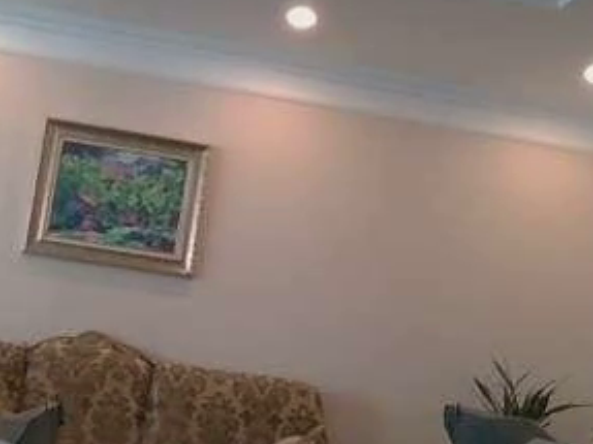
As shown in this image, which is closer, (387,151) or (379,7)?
(379,7)

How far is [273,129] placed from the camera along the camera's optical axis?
3.780 meters

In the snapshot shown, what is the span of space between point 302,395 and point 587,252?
1.668m

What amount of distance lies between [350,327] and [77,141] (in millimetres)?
1486

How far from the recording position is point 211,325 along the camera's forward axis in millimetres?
3560

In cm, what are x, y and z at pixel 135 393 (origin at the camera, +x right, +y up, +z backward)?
(-64.6, -68.8, -318.3)

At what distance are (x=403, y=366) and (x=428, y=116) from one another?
120.0cm

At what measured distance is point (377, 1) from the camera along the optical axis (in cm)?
319.0

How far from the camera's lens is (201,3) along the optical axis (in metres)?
3.339

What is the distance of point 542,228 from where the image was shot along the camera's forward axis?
158.68 inches

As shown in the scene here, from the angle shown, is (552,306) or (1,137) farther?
(552,306)

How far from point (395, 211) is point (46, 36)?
70.74 inches

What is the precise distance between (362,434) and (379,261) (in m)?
0.790

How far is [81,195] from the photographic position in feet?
11.493

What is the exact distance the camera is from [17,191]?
3446mm

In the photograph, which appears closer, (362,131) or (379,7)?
(379,7)

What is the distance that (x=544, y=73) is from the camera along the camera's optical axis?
3738 millimetres

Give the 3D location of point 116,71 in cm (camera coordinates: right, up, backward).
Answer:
(-82.3, 69.0, -364.5)

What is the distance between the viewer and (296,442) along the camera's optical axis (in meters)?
2.924

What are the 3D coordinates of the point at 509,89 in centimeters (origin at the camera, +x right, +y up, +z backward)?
(100.3, 62.9, -396.6)

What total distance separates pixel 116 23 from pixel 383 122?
1.331 m
